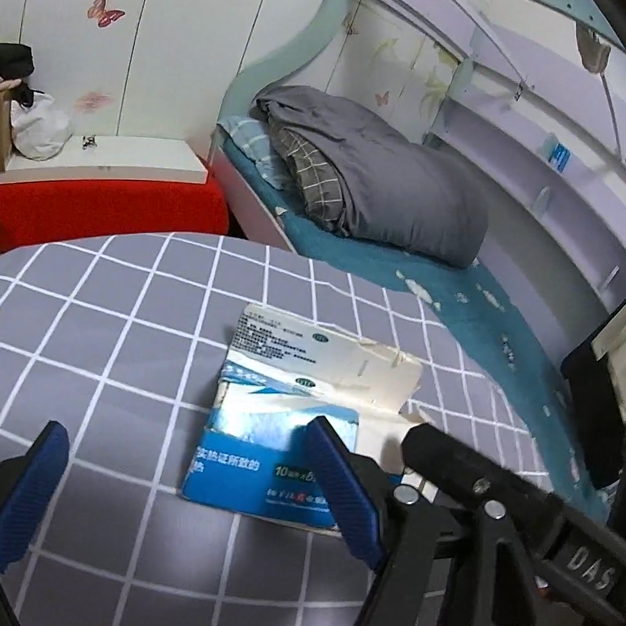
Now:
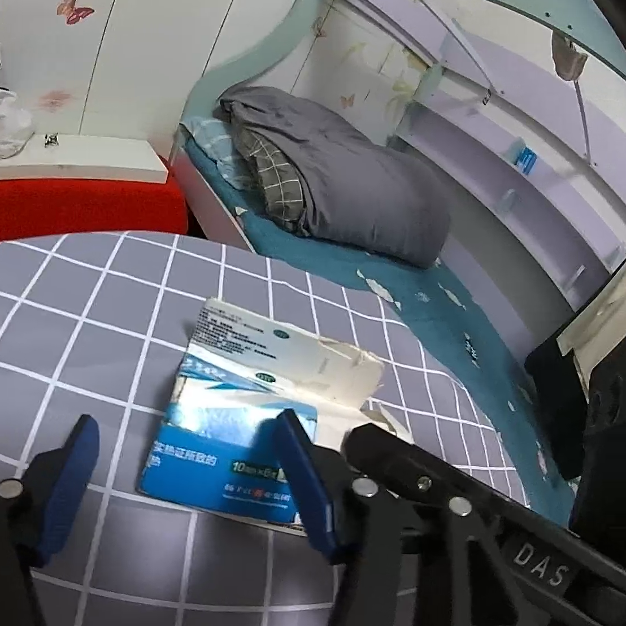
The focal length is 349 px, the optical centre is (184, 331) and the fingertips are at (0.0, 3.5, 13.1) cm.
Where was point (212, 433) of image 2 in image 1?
[254, 438]
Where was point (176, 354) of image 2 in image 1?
[220, 357]
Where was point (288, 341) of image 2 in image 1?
[327, 345]
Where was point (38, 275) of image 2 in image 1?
[86, 276]
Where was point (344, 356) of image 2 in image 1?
[383, 358]
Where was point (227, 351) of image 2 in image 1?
[267, 356]
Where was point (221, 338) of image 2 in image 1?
[260, 344]
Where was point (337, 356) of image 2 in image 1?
[376, 358]
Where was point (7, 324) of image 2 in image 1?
[56, 323]
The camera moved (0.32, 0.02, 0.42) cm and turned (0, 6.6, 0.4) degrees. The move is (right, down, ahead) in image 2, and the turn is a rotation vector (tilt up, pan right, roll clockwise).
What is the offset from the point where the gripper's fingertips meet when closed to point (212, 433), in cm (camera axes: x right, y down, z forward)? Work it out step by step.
Same point in image 1: (254, 438)
Lens distortion: small
Without the rotation = (254, 438) rotated by (0, -6.6, -0.4) degrees = (214, 436)
Parallax in y = 436 - 433 = 3 px, too small to triangulate
Depth by eye ≈ 11.6 cm
Right of the camera = (x - centre x) * depth / focal length = (212 - 184) * 11.6 / 349 = 0.9 cm
Down from the camera = (y - centre y) * depth / focal length = (433 - 331) * 11.6 / 349 = 3.4 cm
From the fingertips = (right, down, depth) - fingertips = (0.9, 3.4, 11.6) - (0.0, 3.5, 13.1) = (0.9, -0.1, -1.5) cm
Is that point where the fingertips would close? yes
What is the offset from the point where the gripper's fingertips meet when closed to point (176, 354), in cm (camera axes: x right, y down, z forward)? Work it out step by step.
Same point in image 1: (220, 357)
Lens distortion: small
Without the rotation = (220, 357) rotated by (0, -6.6, -0.4) degrees = (180, 357)
Parallax in x = 180 - 176 = 4 px, too small to triangulate
Depth by eye ≈ 16.4 cm
Right of the camera = (x - centre x) * depth / focal length = (176 - 184) * 16.4 / 349 = -0.4 cm
Down from the camera = (y - centre y) * depth / focal length = (354 - 331) * 16.4 / 349 = 1.1 cm
From the fingertips = (right, down, depth) - fingertips = (-0.4, 1.1, 16.4) - (0.0, 3.5, 13.1) = (-0.4, -2.4, 3.3) cm
Is that point where the fingertips would close? no
